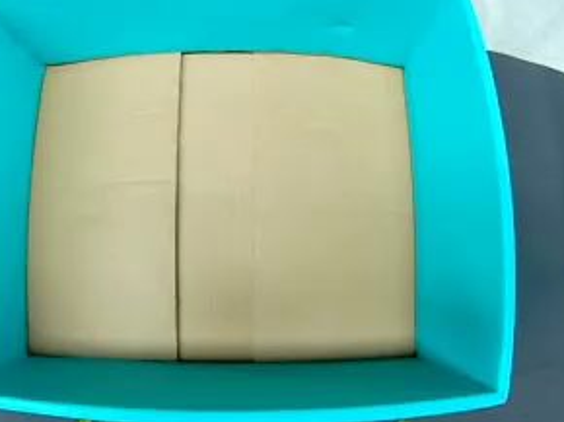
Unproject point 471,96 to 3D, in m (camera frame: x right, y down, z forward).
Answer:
(0.132, -0.084, 0.259)

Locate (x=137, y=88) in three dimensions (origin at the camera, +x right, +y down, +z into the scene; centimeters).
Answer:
(-13.1, -11.8, 35.5)

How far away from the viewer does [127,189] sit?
33.9 cm

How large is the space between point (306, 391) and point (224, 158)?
0.677 ft

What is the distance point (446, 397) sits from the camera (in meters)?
0.208

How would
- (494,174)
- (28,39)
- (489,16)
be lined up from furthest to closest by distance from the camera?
(489,16) → (28,39) → (494,174)

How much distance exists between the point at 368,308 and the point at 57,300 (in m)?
0.275

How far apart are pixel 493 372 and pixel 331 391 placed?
10.5cm

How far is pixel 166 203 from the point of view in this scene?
340 millimetres

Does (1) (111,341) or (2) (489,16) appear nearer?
(1) (111,341)

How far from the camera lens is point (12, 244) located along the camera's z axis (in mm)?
299

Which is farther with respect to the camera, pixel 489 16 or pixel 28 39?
pixel 489 16

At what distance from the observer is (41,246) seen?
12.80 inches

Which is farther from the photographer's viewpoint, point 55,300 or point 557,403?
point 557,403

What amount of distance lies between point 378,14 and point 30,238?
1.183 feet

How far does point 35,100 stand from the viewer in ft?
1.111

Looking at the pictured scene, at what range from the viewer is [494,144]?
235 millimetres

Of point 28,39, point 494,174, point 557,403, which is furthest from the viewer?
point 557,403

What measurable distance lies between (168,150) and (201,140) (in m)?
0.030

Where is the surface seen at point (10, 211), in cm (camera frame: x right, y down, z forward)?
(-23.0, -0.8, 29.7)

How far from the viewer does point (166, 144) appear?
0.348m

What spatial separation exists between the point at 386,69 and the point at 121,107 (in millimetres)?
254

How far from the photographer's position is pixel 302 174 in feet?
1.172
